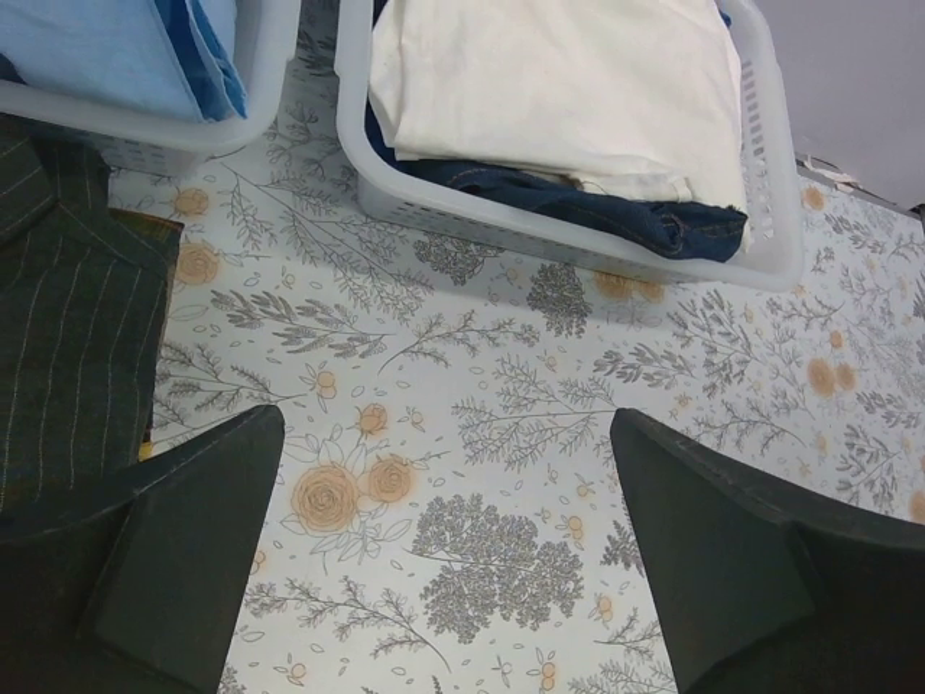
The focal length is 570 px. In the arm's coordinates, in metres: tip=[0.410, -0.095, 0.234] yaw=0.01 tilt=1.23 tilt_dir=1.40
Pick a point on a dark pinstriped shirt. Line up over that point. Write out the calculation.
Dark pinstriped shirt: at (72, 333)
Where the gripper would land: (292, 481)
Offset right in the image: about -0.110 m
Offset up in the image: about 0.053 m
Image right, in the arm's axes = (cos(yaw), sin(yaw)) = (cos(0.01), sin(0.01)) = (1.000, 0.010)
Image up, in the arm's axes = (-sin(yaw), cos(yaw)) = (-0.010, 1.000)
Move = offset right * image right + offset up * image up = -0.110 * (1.000, 0.010) + 0.053 * (-0.010, 1.000) = (-0.111, 0.052) m
Goal = tip + move = (0.410, -0.095) + (-0.111, 0.052) = (0.299, -0.043) m
Length of the move = sqrt((-0.111)^2 + 0.052^2) = 0.123 m
Already lined up (within 0.02 m)? 0.123 >= 0.02, so no
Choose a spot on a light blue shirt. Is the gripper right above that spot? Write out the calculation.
Light blue shirt: at (101, 51)
Where the gripper would land: (292, 481)
Offset right in the image: about -0.107 m
Offset up in the image: about 0.135 m
Image right, in the arm's axes = (cos(yaw), sin(yaw)) = (cos(0.01), sin(0.01)) = (1.000, 0.010)
Image up, in the arm's axes = (-sin(yaw), cos(yaw)) = (-0.010, 1.000)
Move = offset right * image right + offset up * image up = -0.107 * (1.000, 0.010) + 0.135 * (-0.010, 1.000) = (-0.108, 0.134) m
Goal = tip + move = (0.410, -0.095) + (-0.108, 0.134) = (0.302, 0.039) m
Length of the move = sqrt((-0.108)^2 + 0.134^2) = 0.172 m
Lined up (within 0.02 m)? 0.172 >= 0.02, so no
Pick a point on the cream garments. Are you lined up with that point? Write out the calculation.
Cream garments: at (565, 87)
Where the gripper would land: (292, 481)
Offset right in the image: about 0.130 m
Offset up in the image: about 0.245 m
Image right, in the arm's axes = (cos(yaw), sin(yaw)) = (cos(0.01), sin(0.01)) = (1.000, 0.010)
Image up, in the arm's axes = (-sin(yaw), cos(yaw)) = (-0.010, 1.000)
Move = offset right * image right + offset up * image up = 0.130 * (1.000, 0.010) + 0.245 * (-0.010, 1.000) = (0.128, 0.246) m
Goal = tip + move = (0.410, -0.095) + (0.128, 0.246) = (0.538, 0.151) m
Length of the move = sqrt(0.128^2 + 0.246^2) = 0.277 m
Lined up (within 0.02 m)? 0.277 >= 0.02, so no
